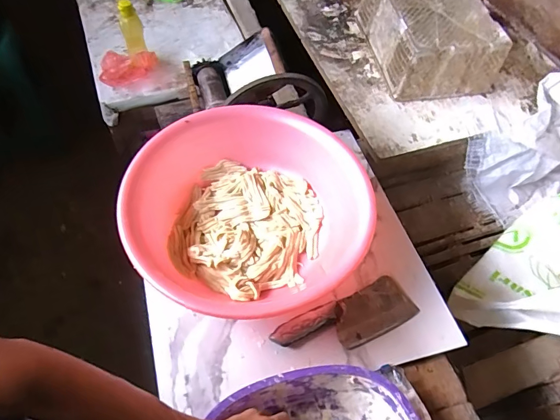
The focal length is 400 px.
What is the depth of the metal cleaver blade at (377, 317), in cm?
67.2
